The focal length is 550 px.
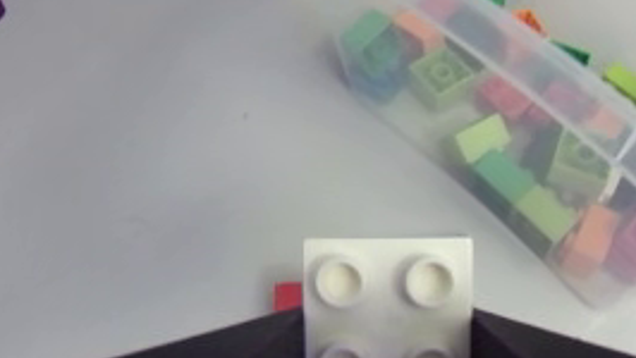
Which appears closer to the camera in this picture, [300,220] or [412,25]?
[412,25]

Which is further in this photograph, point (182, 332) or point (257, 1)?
point (257, 1)

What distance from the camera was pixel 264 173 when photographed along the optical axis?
35.4cm

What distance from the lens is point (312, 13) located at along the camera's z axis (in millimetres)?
420

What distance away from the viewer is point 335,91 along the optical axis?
378mm

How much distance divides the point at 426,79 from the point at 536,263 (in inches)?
5.10

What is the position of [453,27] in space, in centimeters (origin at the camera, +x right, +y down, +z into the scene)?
(4.5, -5.2, 17.7)

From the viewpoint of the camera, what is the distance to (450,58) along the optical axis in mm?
220

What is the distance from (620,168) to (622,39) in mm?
216

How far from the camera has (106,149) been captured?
38.6 centimetres

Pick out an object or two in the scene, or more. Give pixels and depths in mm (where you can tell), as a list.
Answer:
- red brick [288,294]
- white brick [386,323]: 98 mm

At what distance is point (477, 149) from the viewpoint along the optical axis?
0.27 m

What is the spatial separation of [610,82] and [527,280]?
0.466 feet

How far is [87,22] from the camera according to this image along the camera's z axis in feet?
1.53

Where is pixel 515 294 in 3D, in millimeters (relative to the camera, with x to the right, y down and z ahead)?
(111, 66, 289)

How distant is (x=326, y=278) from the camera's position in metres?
0.10

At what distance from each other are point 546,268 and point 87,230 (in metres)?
0.30

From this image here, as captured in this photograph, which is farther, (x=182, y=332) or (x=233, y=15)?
(x=233, y=15)
